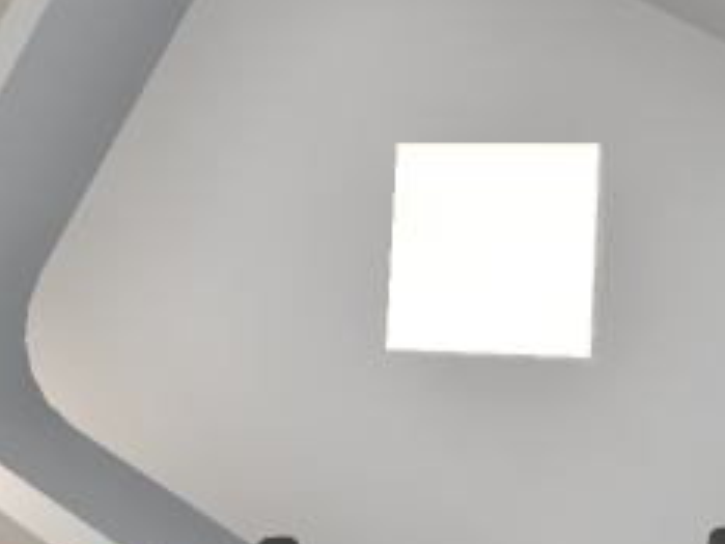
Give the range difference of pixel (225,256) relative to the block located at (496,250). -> 0.042 metres
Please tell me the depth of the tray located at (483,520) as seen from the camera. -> 0.207 metres
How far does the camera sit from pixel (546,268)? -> 0.189 metres
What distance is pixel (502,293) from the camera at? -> 0.191 metres
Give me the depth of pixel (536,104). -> 0.216 metres
